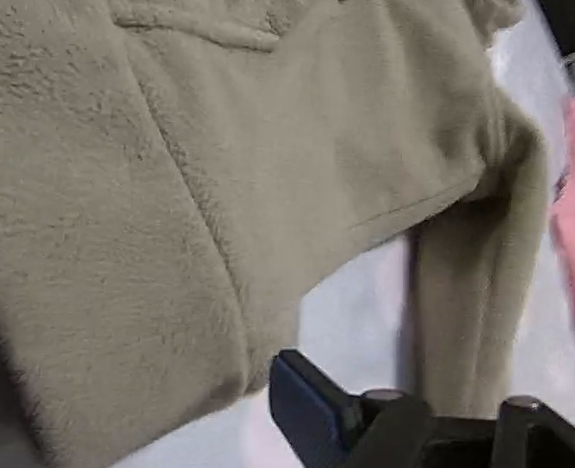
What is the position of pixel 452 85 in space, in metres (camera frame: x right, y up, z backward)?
(0.104, 0.088, -0.382)

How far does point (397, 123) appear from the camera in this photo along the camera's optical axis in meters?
0.366

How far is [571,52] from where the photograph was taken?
2.345 metres

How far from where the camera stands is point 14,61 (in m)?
0.120

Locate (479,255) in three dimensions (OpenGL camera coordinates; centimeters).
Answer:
(11.8, -1.4, -38.4)

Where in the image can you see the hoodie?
(185,57)

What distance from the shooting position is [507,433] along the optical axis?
0.287 ft

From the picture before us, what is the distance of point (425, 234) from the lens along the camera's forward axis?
0.421m

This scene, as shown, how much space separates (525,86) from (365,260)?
0.762 meters

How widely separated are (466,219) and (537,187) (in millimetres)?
51

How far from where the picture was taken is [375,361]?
352 mm

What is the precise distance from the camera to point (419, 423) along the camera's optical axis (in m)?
0.093

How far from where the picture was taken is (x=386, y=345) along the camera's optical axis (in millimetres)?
366
